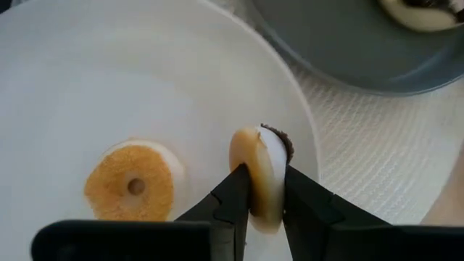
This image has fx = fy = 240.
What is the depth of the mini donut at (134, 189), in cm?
11.6
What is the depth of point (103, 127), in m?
0.13
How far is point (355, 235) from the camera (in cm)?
4.7
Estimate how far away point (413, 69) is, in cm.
15.6
